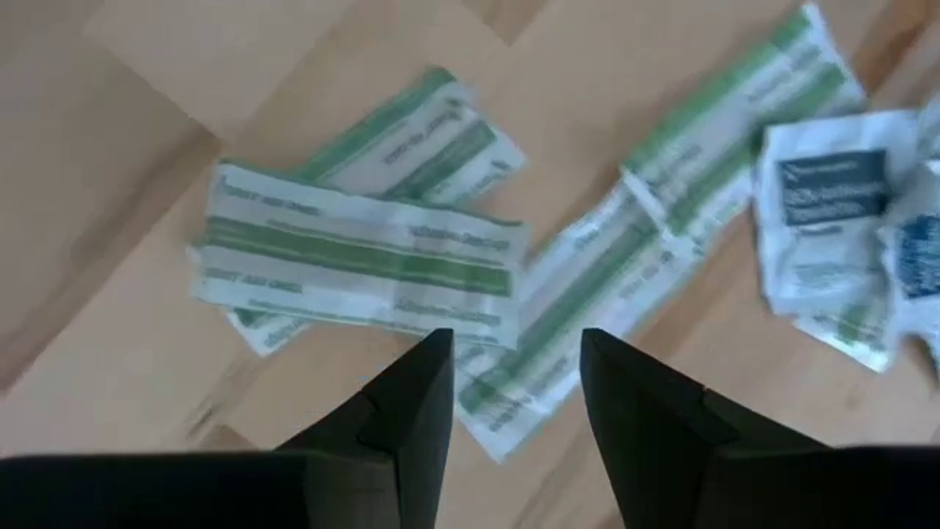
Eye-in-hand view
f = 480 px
In the camera's frame, with x right, y down, z forward, what is the (x, y, z) position of the green strip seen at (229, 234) in cm?
(-6.1, -0.8, 11.7)
x, y, z in cm of the green-and-white strip packet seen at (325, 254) relative to the camera (x right, y down, z forward)?
(-3.9, -0.3, 12.2)
